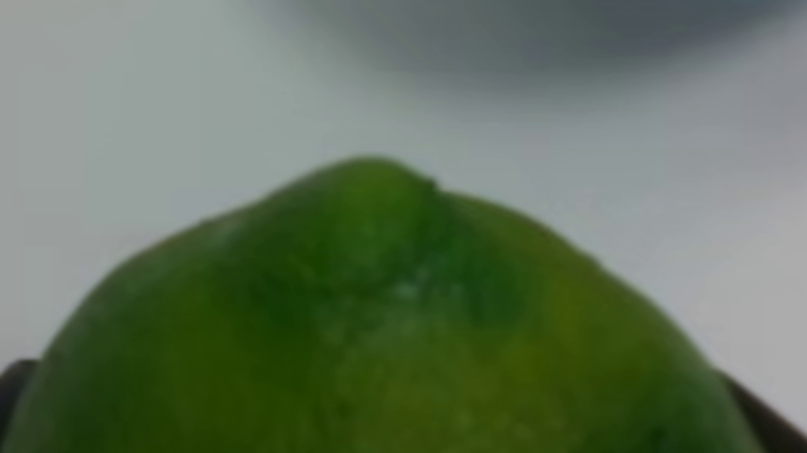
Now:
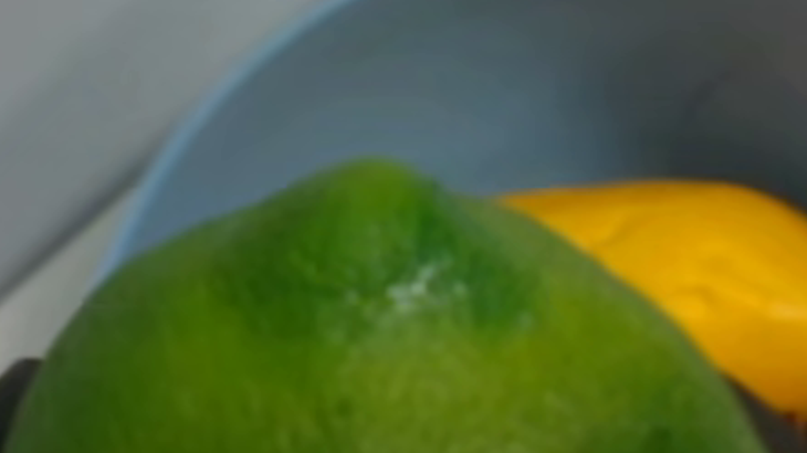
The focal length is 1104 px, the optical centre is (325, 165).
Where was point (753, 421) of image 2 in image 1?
on the gripper
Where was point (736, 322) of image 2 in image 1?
out of view
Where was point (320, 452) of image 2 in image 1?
moved
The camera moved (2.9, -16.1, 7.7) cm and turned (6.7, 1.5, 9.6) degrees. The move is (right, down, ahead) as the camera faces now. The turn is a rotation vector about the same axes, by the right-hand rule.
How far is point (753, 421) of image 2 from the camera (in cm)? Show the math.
Match in image 1: it moves with the camera, so can't triangulate
Estimated depth ≈ 10.3 cm
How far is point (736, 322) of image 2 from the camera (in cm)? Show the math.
Match in image 1: out of view, so can't triangulate
Estimated depth ≈ 22.6 cm
